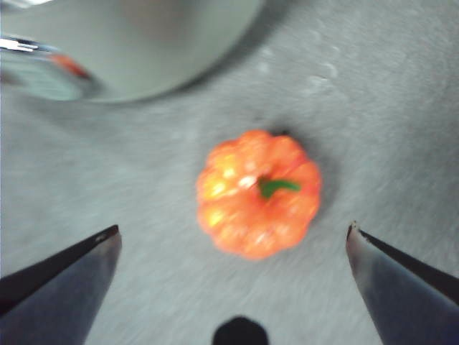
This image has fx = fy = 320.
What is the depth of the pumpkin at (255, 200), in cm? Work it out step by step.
True size ~ 7.8 cm
Opposite edges: (243, 257), (270, 135)
Size in the image = sqrt((270 - 243)**2 + (257 - 135)**2) = 125 px
Distance from the camera = focal length * true size / size in the image = 320 * 7.8 / 125 = 20.0 cm
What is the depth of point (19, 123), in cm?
28.7
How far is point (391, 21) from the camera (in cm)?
24.8
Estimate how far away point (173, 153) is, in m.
0.261
